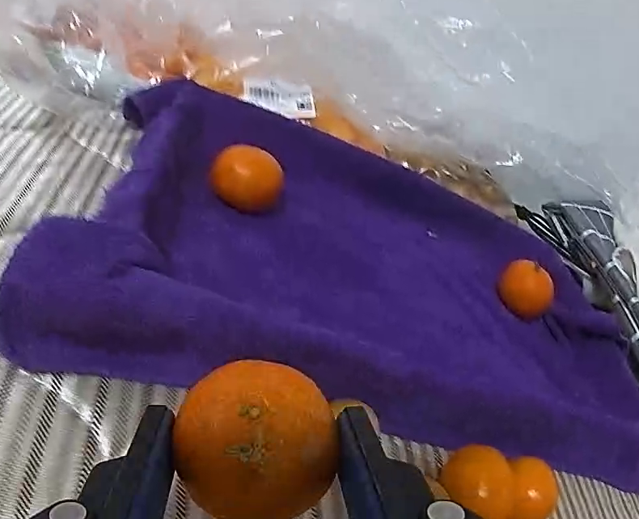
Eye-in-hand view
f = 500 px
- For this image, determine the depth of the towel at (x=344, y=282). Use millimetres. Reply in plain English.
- The z-distance from the camera to the towel at (x=344, y=282) is 265 millimetres.
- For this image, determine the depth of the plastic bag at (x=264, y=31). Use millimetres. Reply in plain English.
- The z-distance from the camera to the plastic bag at (x=264, y=31) is 374 millimetres.
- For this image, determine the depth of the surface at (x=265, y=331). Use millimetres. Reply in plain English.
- The z-distance from the camera to the surface at (x=265, y=331) is 160 millimetres.
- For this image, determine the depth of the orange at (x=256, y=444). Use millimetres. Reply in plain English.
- The z-distance from the camera to the orange at (x=256, y=444) is 98 millimetres.
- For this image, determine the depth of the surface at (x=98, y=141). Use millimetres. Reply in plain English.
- The z-distance from the camera to the surface at (x=98, y=141) is 272 millimetres.
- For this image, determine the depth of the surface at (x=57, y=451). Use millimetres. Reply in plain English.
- The z-distance from the camera to the surface at (x=57, y=451) is 126 millimetres.
